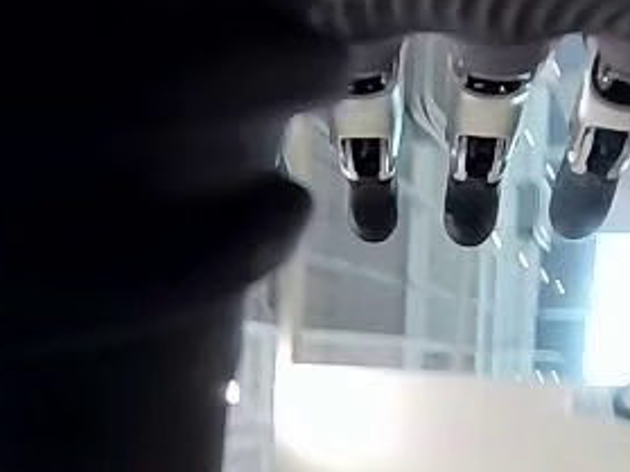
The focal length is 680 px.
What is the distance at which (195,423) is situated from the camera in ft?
0.22

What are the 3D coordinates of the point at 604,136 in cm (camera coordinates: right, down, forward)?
(6.7, -2.3, 15.9)

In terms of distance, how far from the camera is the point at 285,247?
0.228 ft

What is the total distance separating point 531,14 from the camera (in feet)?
0.31

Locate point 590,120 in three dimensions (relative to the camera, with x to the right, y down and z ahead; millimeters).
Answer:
(62, -26, 156)

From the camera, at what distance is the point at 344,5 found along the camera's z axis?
9.1cm

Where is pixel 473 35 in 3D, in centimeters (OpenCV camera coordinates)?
(2.2, -2.8, 10.1)

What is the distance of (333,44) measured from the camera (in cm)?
6.9

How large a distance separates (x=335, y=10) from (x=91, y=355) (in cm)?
5.3

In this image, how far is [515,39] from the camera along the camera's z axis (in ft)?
0.33

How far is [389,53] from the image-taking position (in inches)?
5.70

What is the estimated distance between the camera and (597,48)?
0.410ft

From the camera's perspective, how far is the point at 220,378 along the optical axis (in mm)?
70
